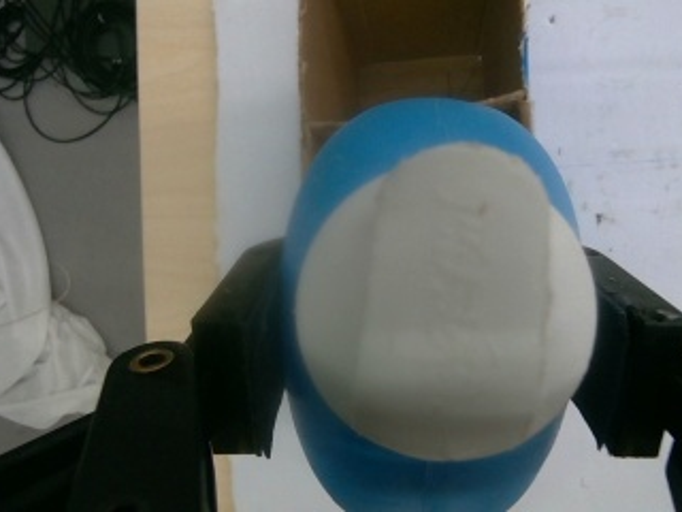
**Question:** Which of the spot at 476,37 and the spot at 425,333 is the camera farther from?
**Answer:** The spot at 476,37.

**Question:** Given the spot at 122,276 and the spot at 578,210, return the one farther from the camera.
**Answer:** The spot at 122,276.

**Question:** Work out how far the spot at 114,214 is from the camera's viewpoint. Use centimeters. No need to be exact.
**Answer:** 117 centimeters.

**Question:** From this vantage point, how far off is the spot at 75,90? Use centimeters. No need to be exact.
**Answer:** 118 centimeters.

